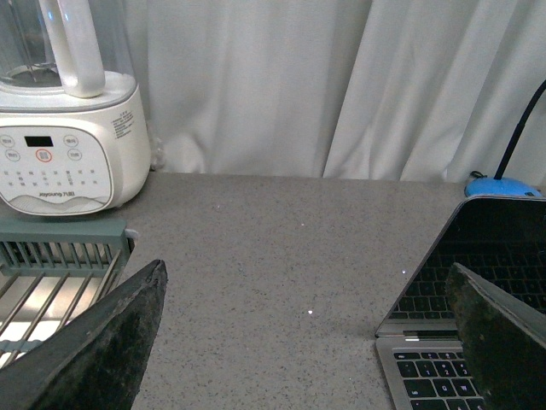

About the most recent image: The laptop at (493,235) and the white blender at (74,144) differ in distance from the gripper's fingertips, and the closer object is the laptop.
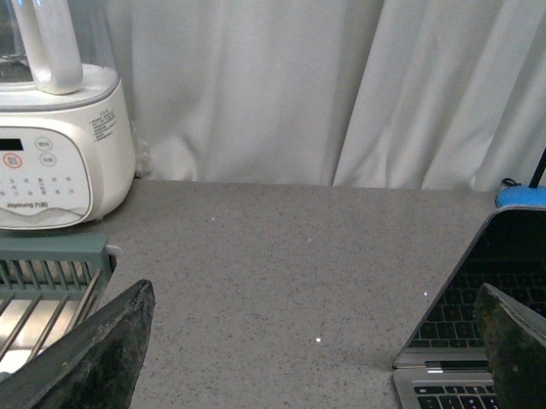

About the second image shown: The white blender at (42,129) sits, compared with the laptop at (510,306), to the left in the photo.
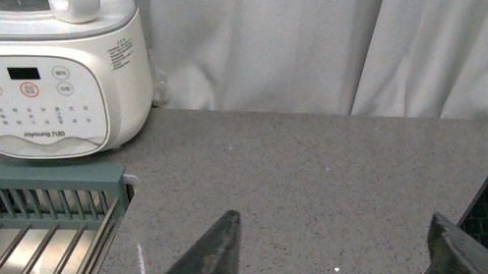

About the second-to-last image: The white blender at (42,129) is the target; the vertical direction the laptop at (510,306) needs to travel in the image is up.
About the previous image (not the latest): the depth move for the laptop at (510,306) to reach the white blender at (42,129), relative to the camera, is farther
